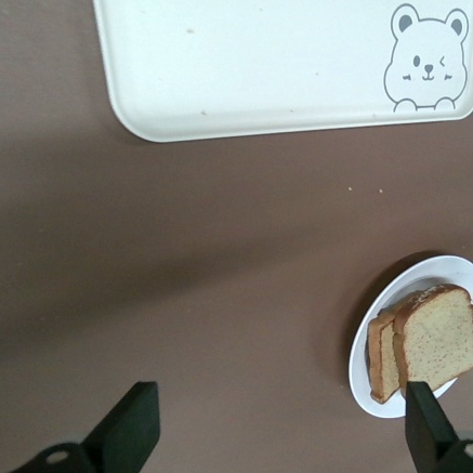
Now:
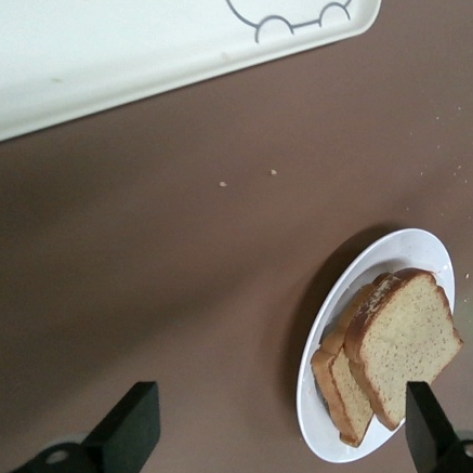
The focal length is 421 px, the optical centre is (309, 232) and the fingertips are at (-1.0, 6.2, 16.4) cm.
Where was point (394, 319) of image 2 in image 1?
[433, 314]
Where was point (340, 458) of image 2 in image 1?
[367, 407]
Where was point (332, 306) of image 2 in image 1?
[391, 293]
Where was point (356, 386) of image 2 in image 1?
[393, 357]
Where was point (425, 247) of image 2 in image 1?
[470, 276]
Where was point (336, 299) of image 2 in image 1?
[394, 289]
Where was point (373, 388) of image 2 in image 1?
[406, 360]
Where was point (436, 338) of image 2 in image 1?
[461, 344]
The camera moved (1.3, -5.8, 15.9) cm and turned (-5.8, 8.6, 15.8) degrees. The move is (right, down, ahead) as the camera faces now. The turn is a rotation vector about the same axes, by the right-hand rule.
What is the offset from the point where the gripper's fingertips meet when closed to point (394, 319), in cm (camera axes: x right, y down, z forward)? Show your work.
Match in image 1: (433, 314)
Lens distortion: small
Without the rotation = (433, 314) rotated by (5.8, -8.6, -15.8) degrees = (377, 242)
Shift in y = 242 - 319 = -77 px
Pixels from centre = 242 - 232 = 10 px
Depth = (focal length · move down - pixels from centre · move ahead) / shift = (421 · (-5.8) - 10 · 15.9) / (-77) = (-2441.8 - 159) / (-77) = -2600.8 / (-77) = 33.8 cm
Right of the camera = (x - centre x) · depth / focal length = (394 - 309) · 33.8 / 421 = 6.8 cm
Down from the camera = (y - centre y) · depth / focal length = (319 - 232) · 33.8 / 421 = 7.0 cm
Offset = (right, down, depth) - fingertips = (6.8, 7.0, 33.8) - (-1.0, 6.2, 16.4) = (7.8, 0.8, 17.4) cm
Between the fingers? no
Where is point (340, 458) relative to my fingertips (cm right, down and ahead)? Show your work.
Match in image 1: (367, 407)
Lens distortion: small
Without the rotation = (367, 407) rotated by (5.8, -8.6, -15.8) degrees = (341, 344)
Shift in y = 344 - 458 = -114 px
Pixels from centre = 344 - 232 = 112 px
Depth = (focal length · move down - pixels from centre · move ahead) / shift = (421 · (-5.8) - 112 · 15.9) / (-114) = (-2441.8 - 1780.8) / (-114) = -4222.6 / (-114) = 37.0 cm
Right of the camera ≈ 2.7 cm
Down from the camera ≈ 20.1 cm
Offset = (right, down, depth) - fingertips = (2.7, 20.1, 37.0) - (-1.0, 6.2, 16.4) = (3.7, 13.9, 20.6) cm
Between the fingers? no
